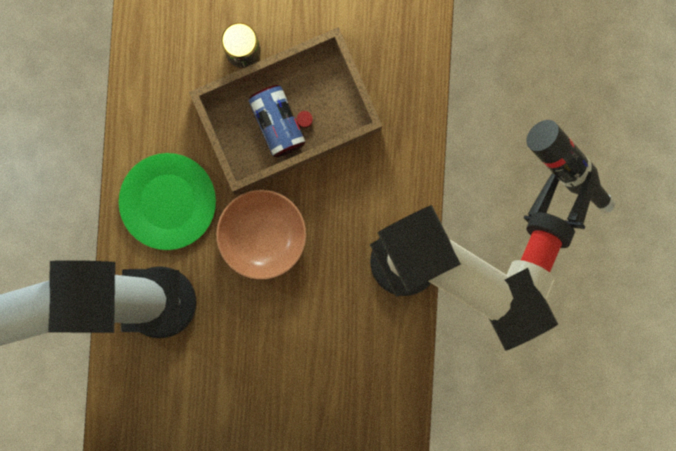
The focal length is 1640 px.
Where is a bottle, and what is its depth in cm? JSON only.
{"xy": [566, 161], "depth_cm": 269.5}
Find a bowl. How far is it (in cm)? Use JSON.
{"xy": [260, 234], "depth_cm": 306.2}
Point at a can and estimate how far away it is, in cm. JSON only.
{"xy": [241, 45], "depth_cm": 296.5}
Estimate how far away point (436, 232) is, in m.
2.575
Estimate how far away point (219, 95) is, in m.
3.080
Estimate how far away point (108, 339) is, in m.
3.055
